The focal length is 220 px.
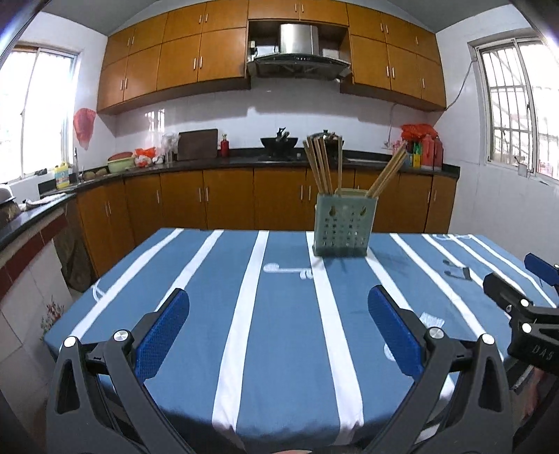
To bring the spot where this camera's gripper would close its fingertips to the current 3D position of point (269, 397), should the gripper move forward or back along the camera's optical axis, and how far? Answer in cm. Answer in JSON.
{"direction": "forward", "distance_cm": 4.9}

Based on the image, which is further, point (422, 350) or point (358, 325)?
point (358, 325)

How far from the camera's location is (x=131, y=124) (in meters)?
1.819

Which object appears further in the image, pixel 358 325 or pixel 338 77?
pixel 338 77

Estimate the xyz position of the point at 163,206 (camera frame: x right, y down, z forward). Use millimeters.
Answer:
(-943, -166, 1582)

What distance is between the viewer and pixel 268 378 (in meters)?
0.204

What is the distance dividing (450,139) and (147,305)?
2.595 meters

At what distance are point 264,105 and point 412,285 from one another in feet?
6.643

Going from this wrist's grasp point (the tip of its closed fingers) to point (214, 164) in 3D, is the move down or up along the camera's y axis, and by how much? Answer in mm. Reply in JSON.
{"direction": "up", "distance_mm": 503}

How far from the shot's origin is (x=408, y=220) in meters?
1.692

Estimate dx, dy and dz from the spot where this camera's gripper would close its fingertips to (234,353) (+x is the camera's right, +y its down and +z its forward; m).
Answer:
(-0.056, 0.126, 0.106)

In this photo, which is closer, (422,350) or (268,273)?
(422,350)

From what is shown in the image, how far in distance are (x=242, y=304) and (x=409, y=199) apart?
1802mm

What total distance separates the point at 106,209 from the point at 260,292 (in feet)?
5.255

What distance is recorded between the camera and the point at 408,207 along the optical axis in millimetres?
1653

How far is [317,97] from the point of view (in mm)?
1842

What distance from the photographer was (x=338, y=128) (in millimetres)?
1950

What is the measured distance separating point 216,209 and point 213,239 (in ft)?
3.625

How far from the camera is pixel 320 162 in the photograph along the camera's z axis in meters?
0.383

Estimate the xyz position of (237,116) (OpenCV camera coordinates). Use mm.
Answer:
(-404, -1082, 1887)

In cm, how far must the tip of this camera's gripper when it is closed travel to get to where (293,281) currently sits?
27.6

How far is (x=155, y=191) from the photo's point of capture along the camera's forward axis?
1533 millimetres

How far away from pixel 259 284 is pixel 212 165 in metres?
1.330

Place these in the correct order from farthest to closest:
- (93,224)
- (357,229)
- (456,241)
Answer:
(93,224)
(456,241)
(357,229)

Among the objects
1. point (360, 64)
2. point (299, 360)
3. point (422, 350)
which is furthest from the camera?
point (360, 64)

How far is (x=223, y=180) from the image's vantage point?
5.037 feet

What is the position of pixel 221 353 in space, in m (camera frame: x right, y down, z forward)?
(-0.073, 0.161, 0.234)
